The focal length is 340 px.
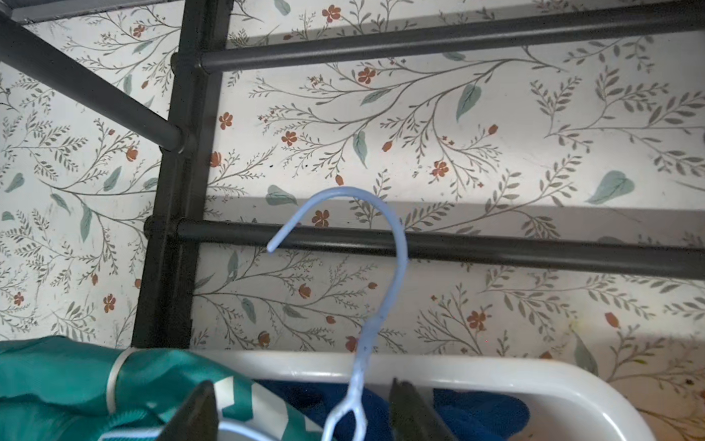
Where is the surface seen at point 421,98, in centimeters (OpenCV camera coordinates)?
(5.9, -10.2, 30.7)

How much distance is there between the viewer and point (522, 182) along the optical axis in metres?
0.28

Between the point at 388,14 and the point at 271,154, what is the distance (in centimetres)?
16.7

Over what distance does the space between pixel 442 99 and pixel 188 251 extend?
26.0 centimetres

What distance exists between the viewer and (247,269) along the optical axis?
1.001ft

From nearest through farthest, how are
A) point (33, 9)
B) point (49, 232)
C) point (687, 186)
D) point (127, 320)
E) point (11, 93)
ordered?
1. point (687, 186)
2. point (127, 320)
3. point (49, 232)
4. point (11, 93)
5. point (33, 9)

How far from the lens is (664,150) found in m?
0.27

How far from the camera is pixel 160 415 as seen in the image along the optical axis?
15.8 centimetres

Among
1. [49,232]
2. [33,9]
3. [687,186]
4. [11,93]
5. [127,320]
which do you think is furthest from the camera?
[33,9]

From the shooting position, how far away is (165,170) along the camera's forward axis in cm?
29.1

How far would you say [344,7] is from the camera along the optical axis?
1.089ft

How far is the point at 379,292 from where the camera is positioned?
286 mm

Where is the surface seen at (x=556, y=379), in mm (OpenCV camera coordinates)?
(88, 65, 166)

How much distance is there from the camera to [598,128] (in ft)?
0.93

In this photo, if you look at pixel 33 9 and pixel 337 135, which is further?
pixel 33 9

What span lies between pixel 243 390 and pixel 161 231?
172 mm

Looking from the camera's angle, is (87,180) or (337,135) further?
(87,180)

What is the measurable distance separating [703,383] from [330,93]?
0.33 metres

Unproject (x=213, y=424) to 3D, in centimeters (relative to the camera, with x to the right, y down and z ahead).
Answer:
(-3.9, 5.2, 9.1)

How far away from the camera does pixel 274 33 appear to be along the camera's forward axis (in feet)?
1.11

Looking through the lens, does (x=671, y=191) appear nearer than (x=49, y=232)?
Yes

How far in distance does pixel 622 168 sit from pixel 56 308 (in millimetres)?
532

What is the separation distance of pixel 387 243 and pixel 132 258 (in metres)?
0.26
